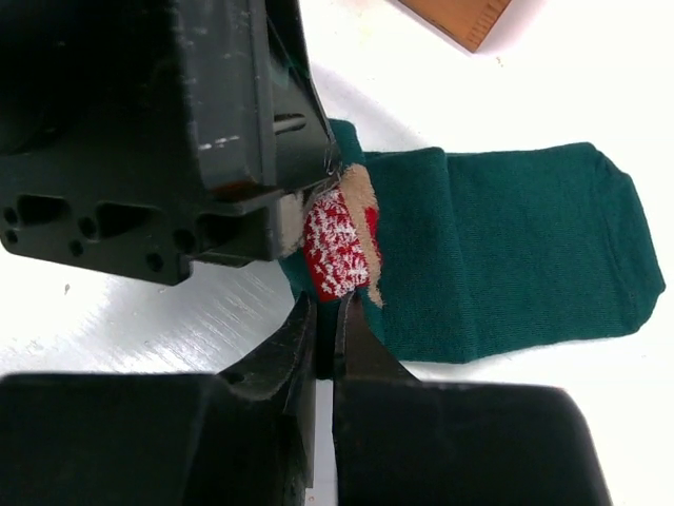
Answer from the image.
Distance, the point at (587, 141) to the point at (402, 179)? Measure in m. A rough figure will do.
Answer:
0.10m.
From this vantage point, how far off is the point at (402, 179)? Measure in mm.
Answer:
167mm.
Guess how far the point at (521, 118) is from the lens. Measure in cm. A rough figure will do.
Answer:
19cm.
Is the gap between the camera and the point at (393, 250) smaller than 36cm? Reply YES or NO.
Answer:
YES.
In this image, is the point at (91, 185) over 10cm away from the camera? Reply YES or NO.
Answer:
NO.
